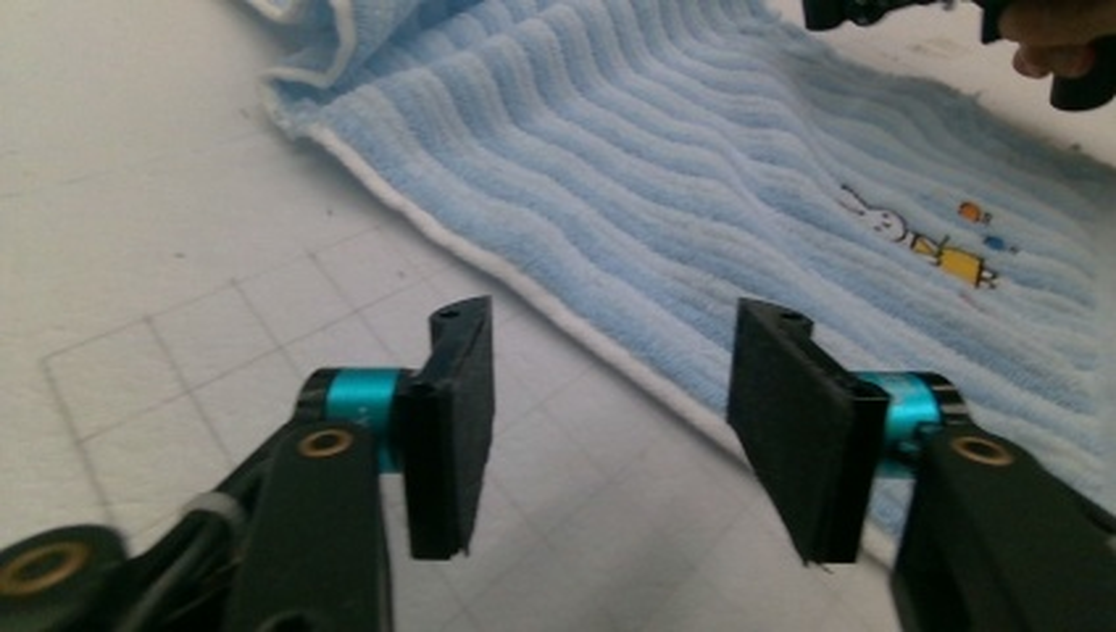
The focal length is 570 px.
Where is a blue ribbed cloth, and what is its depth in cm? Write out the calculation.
Location: (640, 151)
Edge pixels: (293, 135), (1100, 285)
Apparent size = sqrt((1100 - 293)^2 + (285 - 135)^2) = 821 px
Real size: about 28.7 cm
Depth = focal length * real size / apparent size = 570 * 28.7 / 821 = 19.9 cm
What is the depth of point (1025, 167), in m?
0.257
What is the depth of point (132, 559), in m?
0.053
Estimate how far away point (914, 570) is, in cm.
6.6
